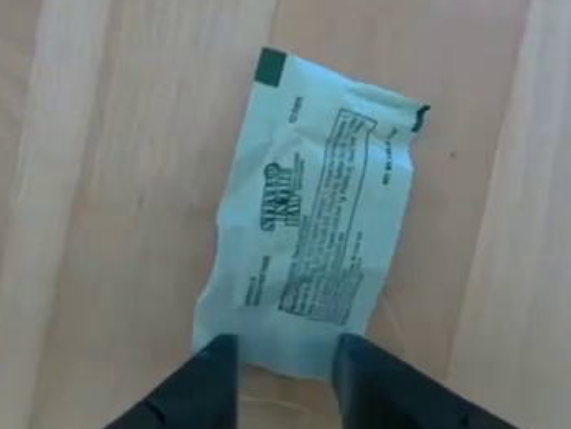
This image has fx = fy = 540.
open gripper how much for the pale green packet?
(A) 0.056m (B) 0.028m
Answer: (B)
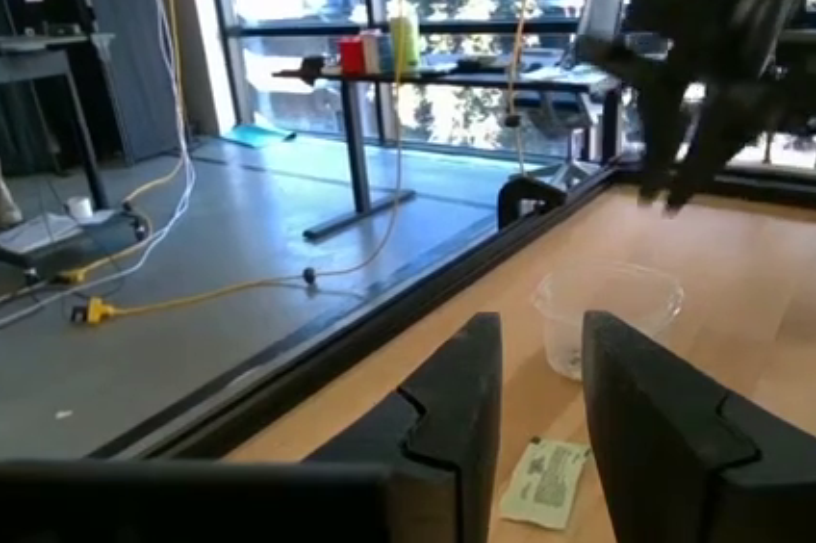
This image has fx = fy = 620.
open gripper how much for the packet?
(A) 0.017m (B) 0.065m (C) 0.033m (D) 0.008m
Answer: (C)
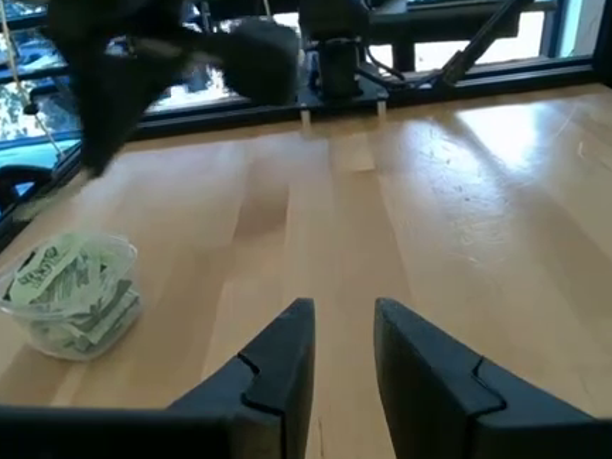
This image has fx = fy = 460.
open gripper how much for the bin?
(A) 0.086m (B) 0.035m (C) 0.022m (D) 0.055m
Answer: (A)
